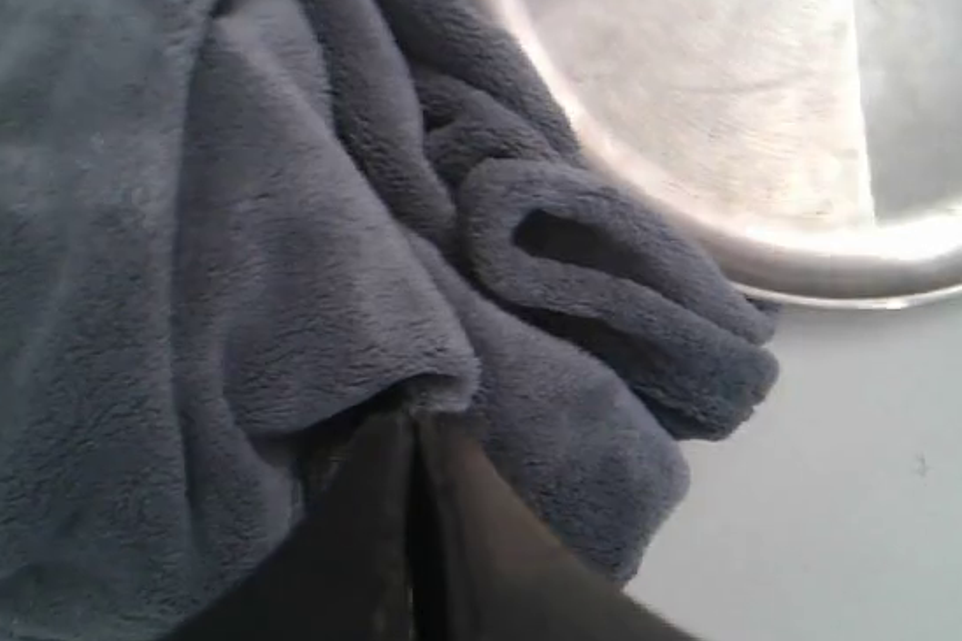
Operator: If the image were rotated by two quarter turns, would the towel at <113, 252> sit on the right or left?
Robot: right
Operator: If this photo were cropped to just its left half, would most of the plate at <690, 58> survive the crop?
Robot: no
